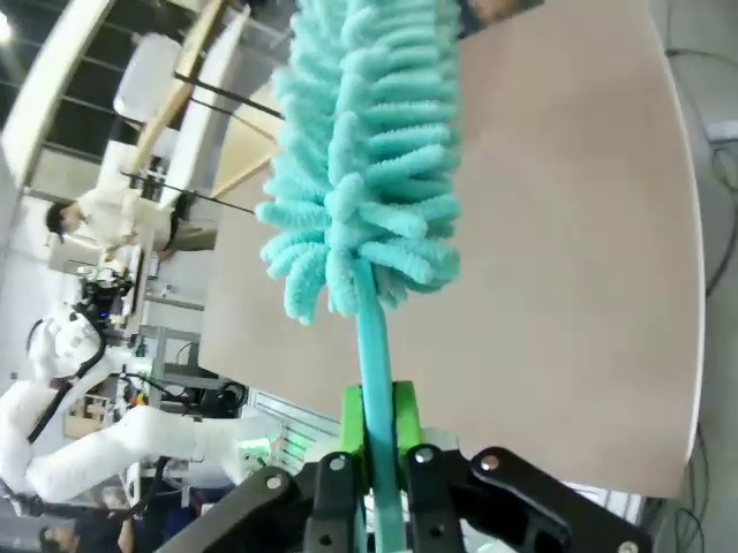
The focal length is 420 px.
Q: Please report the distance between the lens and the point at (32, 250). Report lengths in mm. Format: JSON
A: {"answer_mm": 3825}
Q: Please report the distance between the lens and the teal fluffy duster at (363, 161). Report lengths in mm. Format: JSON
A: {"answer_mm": 132}
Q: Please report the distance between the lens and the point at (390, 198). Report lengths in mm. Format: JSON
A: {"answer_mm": 137}
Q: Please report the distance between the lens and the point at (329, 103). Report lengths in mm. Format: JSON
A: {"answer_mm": 137}
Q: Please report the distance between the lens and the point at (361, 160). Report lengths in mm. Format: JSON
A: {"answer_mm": 132}
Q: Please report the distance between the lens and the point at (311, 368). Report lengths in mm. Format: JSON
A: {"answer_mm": 796}
